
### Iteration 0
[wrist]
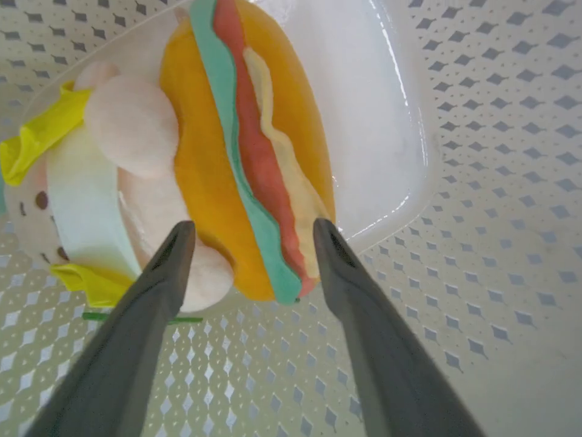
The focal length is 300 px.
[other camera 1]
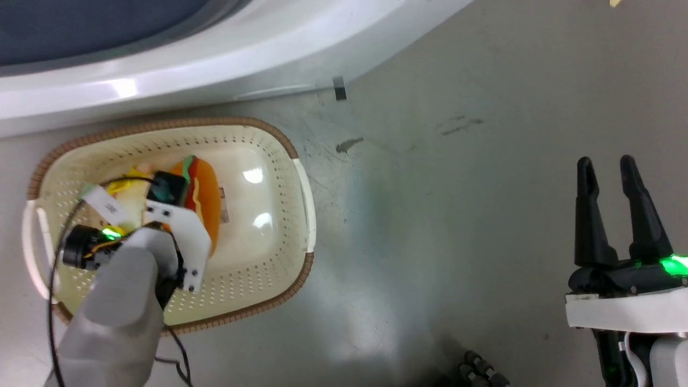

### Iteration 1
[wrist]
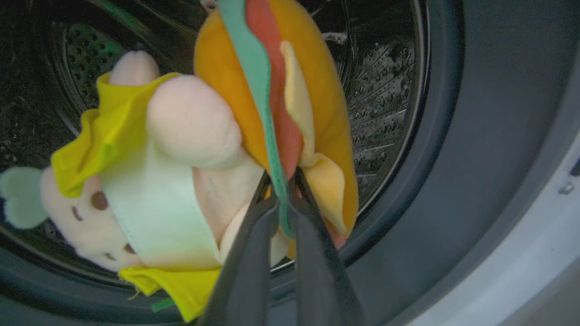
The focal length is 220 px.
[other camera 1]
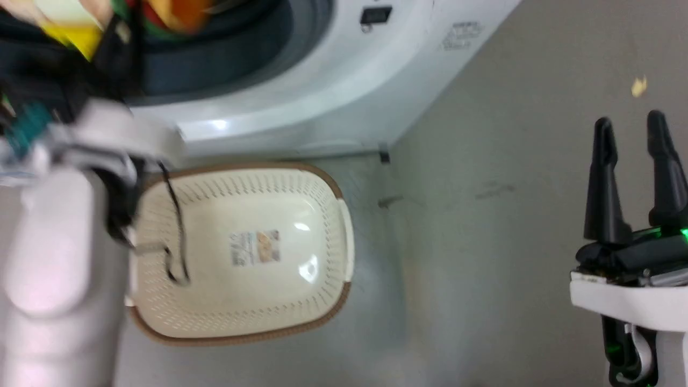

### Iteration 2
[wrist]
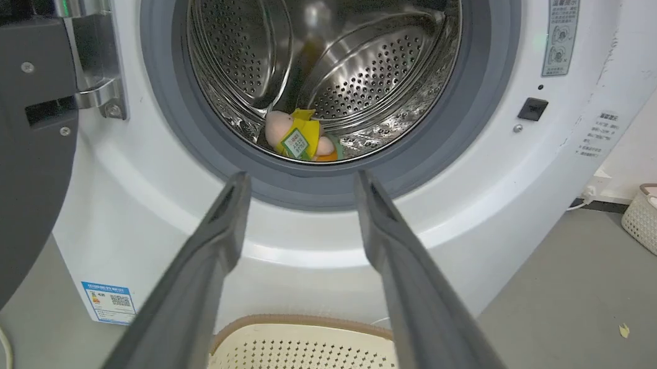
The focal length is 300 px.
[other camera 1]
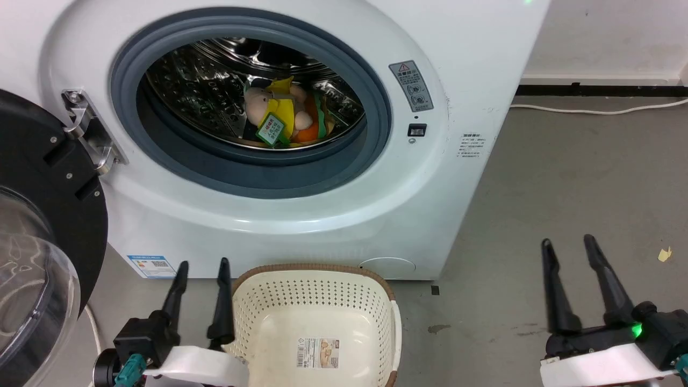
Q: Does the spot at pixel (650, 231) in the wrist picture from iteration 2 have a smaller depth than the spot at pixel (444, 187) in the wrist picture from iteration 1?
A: no
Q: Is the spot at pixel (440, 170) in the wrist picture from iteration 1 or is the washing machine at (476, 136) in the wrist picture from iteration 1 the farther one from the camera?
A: the spot at pixel (440, 170) in the wrist picture from iteration 1
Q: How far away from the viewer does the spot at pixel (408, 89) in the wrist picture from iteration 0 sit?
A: 17.7 centimeters
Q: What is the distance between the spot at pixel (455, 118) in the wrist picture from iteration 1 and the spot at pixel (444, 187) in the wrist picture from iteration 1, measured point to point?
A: 4.1 centimeters
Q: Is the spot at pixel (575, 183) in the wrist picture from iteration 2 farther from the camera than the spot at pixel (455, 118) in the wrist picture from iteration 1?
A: yes
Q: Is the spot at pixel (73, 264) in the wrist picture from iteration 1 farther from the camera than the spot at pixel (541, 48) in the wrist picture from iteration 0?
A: yes
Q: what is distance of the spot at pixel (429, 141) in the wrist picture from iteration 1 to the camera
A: 13.9 centimeters
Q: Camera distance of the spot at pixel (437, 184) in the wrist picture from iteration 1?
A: 13.9 centimeters
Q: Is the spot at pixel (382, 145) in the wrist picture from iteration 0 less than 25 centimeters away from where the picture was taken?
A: yes
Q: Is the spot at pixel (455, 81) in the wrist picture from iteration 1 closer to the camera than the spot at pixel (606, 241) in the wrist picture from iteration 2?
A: yes
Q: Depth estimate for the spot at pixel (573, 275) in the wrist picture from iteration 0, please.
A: 11.4 centimeters
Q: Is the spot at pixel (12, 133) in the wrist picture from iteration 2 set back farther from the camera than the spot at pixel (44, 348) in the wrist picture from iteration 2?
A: no
